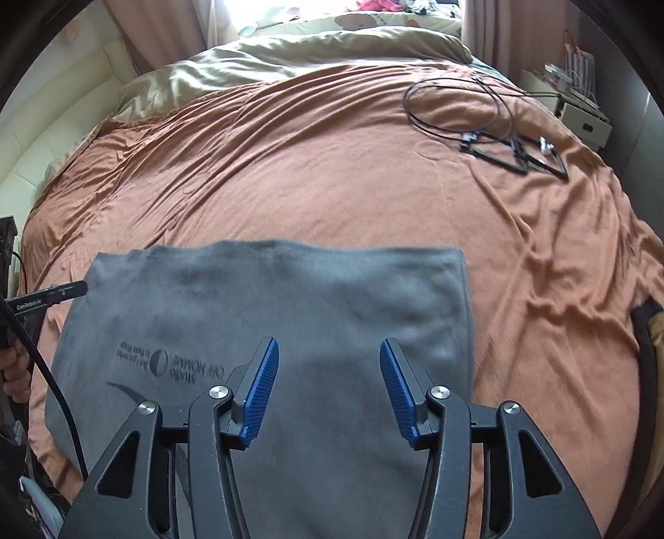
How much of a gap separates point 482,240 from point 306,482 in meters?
0.251

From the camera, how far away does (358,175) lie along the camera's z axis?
0.305m

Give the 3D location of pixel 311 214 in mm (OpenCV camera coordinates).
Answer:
(-20, -73, 281)

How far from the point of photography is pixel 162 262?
0.865 feet

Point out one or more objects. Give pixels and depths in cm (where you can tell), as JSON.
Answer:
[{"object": "beige duvet", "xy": [311, 58], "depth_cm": 63.5}, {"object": "coiled black cable", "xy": [457, 104]}]

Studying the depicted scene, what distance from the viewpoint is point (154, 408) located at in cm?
6.6

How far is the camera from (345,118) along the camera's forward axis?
0.382 metres

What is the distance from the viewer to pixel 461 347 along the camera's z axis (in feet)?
0.534

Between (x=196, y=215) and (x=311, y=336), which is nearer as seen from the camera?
(x=311, y=336)

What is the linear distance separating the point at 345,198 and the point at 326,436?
23.6 centimetres

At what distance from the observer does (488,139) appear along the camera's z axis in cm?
32.6

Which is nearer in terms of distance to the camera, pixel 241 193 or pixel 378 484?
pixel 378 484

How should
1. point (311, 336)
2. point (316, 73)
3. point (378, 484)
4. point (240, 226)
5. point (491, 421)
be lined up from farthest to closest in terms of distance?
point (316, 73), point (240, 226), point (311, 336), point (378, 484), point (491, 421)

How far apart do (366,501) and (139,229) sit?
0.442 meters

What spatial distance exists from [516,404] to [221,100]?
2.531ft

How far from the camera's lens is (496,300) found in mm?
190

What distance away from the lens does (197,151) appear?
1.419 feet

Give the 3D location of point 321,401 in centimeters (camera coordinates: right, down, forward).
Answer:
(-0.5, 7.7, 15.8)
